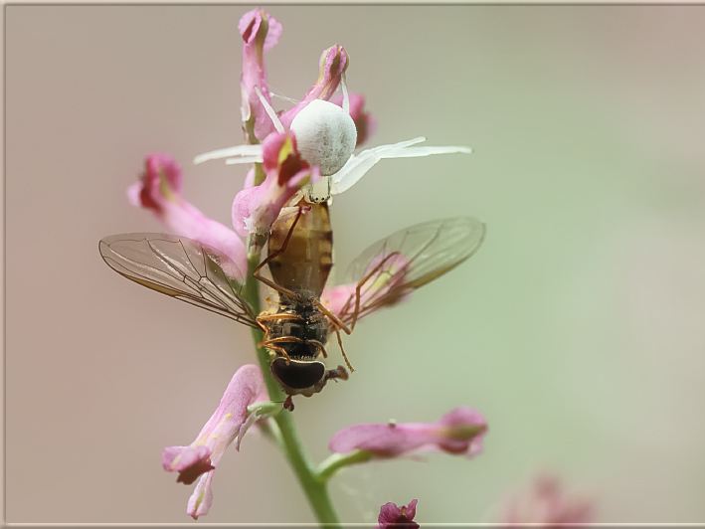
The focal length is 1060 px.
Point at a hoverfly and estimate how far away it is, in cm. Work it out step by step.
Location: (296, 282)
Edge pixels: (111, 267), (478, 247)
Size in the image = √((478 - 111)² + (267 - 247)²) = 368 px
Actual size ≈ 2.2 cm
Distance from the camera = focal length × actual size / size in the image = 1060 × 2.2 / 368 = 6.3 cm
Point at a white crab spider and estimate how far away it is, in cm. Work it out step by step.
Location: (328, 147)
Edge pixels: (199, 155), (471, 151)
Size in the image = √((471 - 199)² + (155 - 151)²) = 272 px
Actual size ≈ 1.5 cm
Distance from the camera = focal length × actual size / size in the image = 1060 × 1.5 / 272 = 5.8 cm
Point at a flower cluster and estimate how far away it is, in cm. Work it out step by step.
Location: (263, 200)
Edge pixels: (259, 9), (382, 526)
Size in the image = √((382 - 259)² + (526 - 9)²) = 531 px
Actual size ≈ 3.1 cm
Distance from the camera = focal length × actual size / size in the image = 1060 × 3.1 / 531 = 6.2 cm
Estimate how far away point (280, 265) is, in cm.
6.3
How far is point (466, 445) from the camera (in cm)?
7.1
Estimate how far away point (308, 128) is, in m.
0.057
